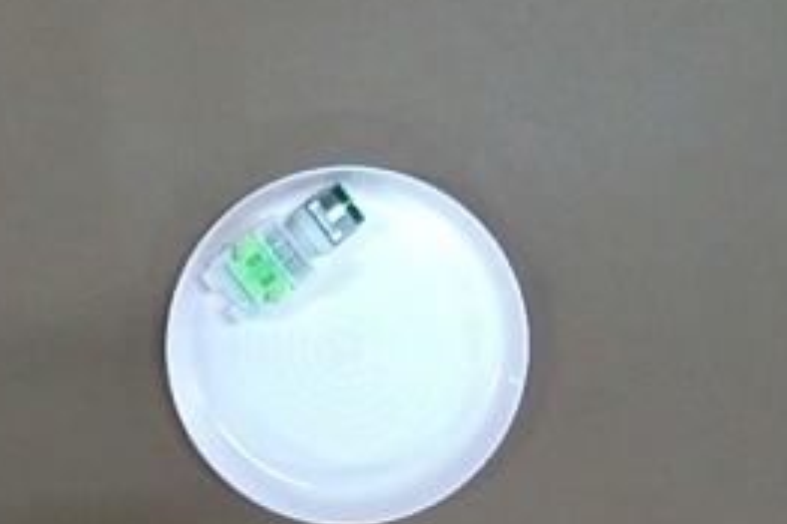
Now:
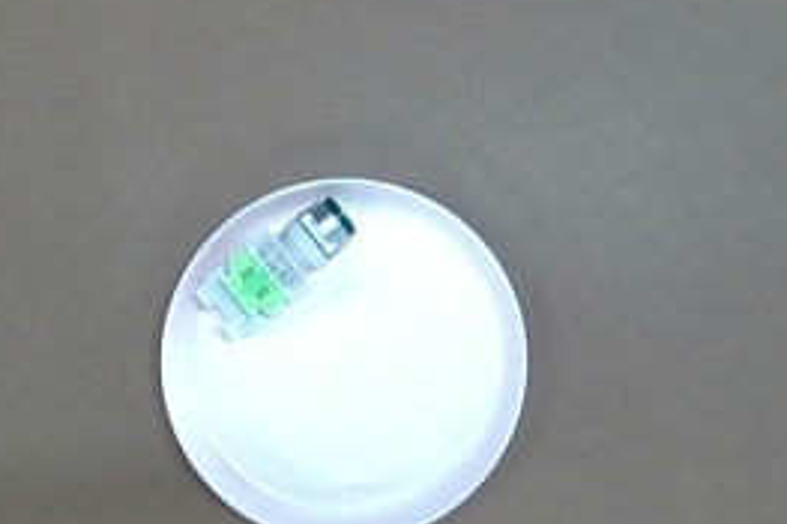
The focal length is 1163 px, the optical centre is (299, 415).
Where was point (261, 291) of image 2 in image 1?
[267, 279]
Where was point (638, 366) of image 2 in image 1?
[638, 358]
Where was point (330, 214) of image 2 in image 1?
[338, 201]
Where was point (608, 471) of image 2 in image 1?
[603, 459]
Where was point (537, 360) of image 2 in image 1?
[538, 348]
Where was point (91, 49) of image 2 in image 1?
[100, 23]
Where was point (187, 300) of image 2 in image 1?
[193, 283]
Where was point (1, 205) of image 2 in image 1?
[7, 179]
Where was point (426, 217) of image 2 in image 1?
[432, 205]
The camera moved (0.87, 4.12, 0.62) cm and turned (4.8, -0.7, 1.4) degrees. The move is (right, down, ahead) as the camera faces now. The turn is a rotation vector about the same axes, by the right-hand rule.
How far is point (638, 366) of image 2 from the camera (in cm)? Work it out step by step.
Match in image 1: (638, 358)
Lens distortion: small
With the camera's turn undone = (638, 358) rotated by (-4.8, 0.7, -1.4) degrees = (653, 447)
Parallax in y = 447 − 366 = 81 px
Pixels from centre = 447 − 415 = 32 px
Depth = (focal length × move down − pixels from centre × move ahead) / parallax = (1163 × 4.12 − 32 × 0.62) / 81 = (4791.56 − 19.84) / 81 = 4771.72 / 81 = 58.9 cm
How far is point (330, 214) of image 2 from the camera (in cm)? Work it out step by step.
Match in image 1: (338, 201)
Lens distortion: small
With the camera's turn undone = (338, 201) rotated by (-4.8, 0.7, -1.4) degrees = (348, 299)
Parallax in y = 299 − 214 = 85 px
Pixels from centre = 299 − 415 = -116 px
Depth = (focal length × move down − pixels from centre × move ahead) / parallax = (1163 × 4.12 − (-116) × 0.62) / 85 = (4791.56 − (-71.92)) / 85 = 4863.48 / 85 = 57.2 cm
